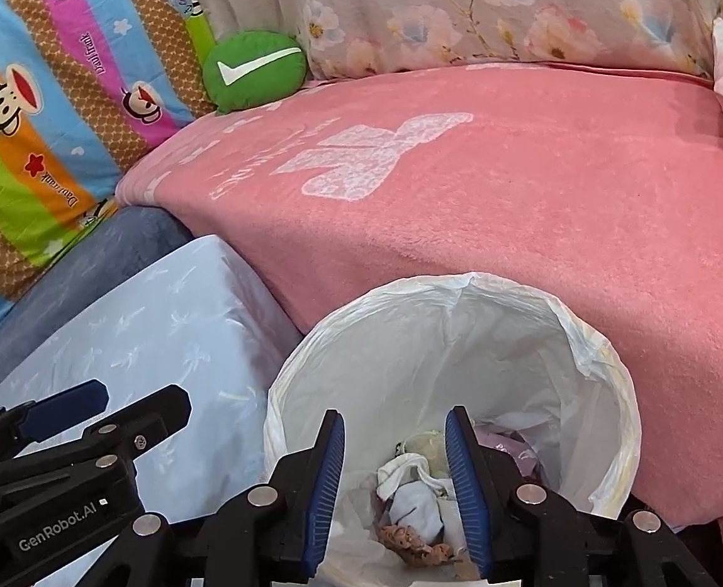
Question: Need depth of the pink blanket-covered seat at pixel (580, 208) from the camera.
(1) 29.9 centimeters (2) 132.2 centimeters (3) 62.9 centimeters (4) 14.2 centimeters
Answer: 1

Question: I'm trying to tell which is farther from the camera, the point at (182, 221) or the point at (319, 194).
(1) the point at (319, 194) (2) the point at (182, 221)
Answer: 2

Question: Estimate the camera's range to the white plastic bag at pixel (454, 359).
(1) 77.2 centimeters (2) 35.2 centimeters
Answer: 2

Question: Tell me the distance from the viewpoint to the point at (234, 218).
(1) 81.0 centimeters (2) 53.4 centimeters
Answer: 2

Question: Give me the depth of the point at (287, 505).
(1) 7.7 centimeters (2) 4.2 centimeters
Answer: 1

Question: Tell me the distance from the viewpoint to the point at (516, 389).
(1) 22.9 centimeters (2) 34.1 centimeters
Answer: 2

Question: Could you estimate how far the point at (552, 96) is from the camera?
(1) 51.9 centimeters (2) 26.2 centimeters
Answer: 1

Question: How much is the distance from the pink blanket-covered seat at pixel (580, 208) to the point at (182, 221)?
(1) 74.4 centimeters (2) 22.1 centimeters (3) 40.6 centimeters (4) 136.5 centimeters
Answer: 1

